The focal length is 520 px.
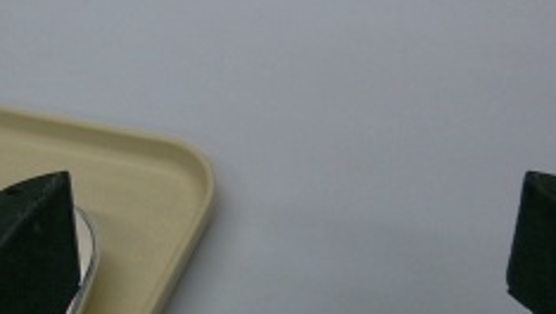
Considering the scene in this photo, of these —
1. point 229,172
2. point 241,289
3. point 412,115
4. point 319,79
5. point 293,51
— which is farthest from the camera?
point 293,51

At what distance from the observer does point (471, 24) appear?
0.320 meters

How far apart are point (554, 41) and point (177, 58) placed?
21.7 cm

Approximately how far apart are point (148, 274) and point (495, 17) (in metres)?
0.262

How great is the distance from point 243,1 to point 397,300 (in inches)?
9.72

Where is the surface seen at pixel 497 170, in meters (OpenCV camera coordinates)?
(0.093, 0.006, 0.224)

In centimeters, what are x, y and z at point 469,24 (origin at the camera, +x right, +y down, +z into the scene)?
(11.5, -8.0, 32.0)

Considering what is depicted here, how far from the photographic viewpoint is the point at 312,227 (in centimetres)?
20.3

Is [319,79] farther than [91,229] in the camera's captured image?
Yes

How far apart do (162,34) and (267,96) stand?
3.89 inches

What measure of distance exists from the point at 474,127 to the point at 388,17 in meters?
0.114

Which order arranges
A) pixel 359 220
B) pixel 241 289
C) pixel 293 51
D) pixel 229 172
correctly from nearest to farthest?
pixel 241 289 → pixel 359 220 → pixel 229 172 → pixel 293 51

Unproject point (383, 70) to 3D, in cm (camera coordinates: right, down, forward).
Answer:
(5.7, -4.7, 28.6)

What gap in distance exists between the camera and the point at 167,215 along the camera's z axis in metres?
0.206

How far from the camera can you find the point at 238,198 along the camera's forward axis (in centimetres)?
21.6

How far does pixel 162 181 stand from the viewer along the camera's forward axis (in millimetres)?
220

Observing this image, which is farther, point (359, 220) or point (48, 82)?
point (48, 82)

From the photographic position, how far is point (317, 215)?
0.208 meters

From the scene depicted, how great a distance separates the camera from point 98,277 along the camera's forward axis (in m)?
0.184

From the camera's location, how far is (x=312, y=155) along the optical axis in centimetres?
23.5

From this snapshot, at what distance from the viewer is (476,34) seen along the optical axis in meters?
0.312

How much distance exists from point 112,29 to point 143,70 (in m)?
0.061

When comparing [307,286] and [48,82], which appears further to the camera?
[48,82]
